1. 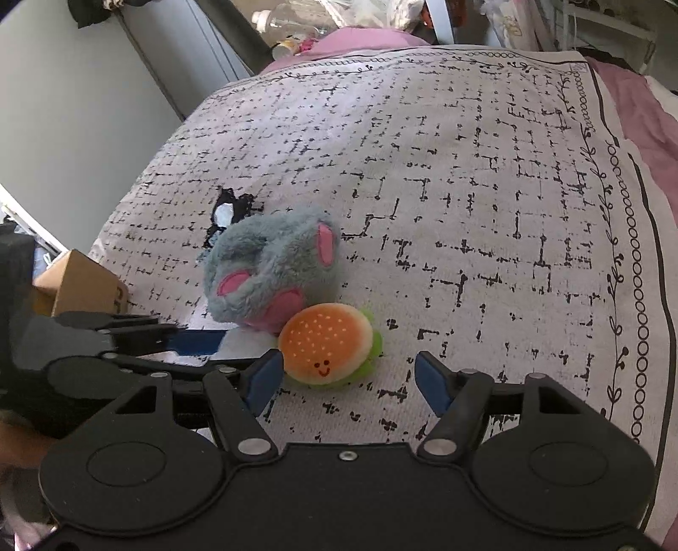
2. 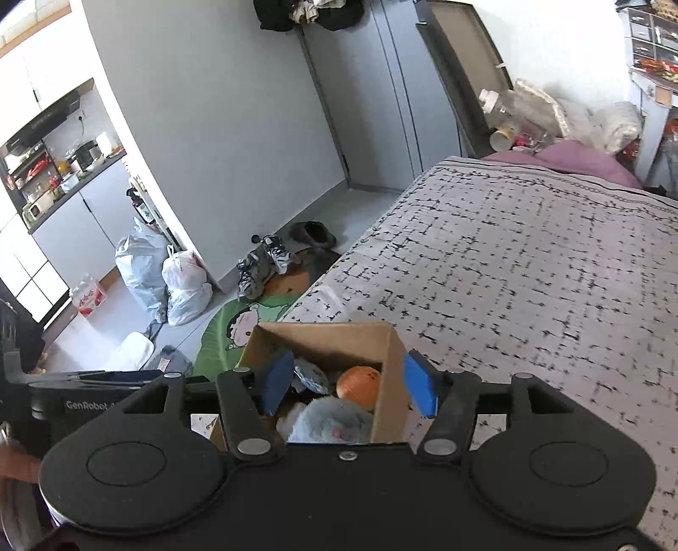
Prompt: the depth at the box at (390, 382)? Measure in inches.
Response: 10.1 in.

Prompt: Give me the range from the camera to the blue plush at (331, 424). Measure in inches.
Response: 9.3 in.

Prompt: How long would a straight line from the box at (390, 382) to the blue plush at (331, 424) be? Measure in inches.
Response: 2.4 in.

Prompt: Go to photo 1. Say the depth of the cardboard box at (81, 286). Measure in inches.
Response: 9.8 in.

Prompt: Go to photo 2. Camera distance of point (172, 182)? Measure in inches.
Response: 42.3 in.

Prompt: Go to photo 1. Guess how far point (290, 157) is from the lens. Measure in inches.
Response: 14.0 in.

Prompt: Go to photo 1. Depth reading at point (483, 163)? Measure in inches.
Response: 10.1 in.

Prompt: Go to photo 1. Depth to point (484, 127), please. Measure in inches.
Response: 11.0 in.

